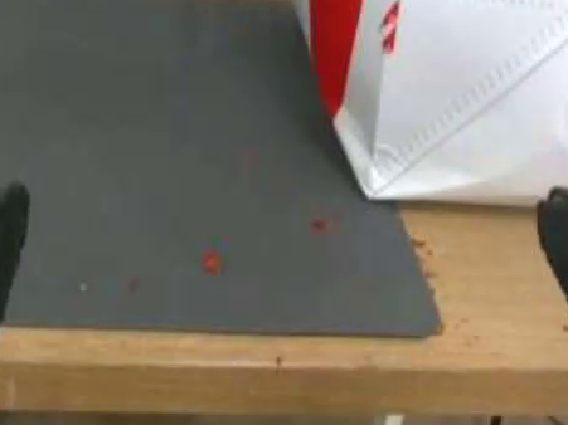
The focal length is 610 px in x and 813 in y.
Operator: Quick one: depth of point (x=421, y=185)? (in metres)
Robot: 0.347 m.
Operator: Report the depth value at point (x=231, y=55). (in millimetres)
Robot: 499 mm.
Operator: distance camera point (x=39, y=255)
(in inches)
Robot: 11.2 in.
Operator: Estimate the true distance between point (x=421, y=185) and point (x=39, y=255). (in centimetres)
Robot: 20.5 cm.
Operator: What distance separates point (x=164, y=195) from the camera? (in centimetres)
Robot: 33.7 cm.
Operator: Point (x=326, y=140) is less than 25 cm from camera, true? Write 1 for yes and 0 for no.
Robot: 0
